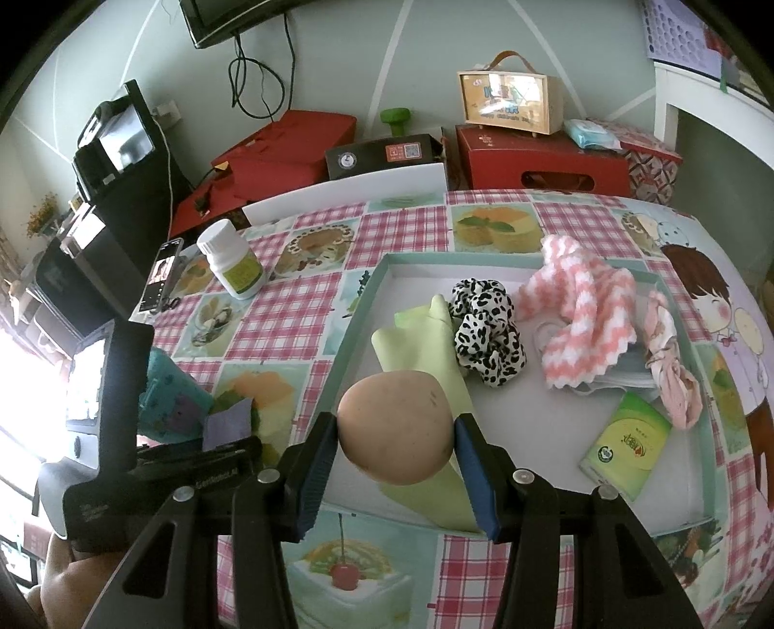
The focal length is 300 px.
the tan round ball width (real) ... 4.5 centimeters
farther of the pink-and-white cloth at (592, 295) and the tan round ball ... the pink-and-white cloth
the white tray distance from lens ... 18.1 centimeters
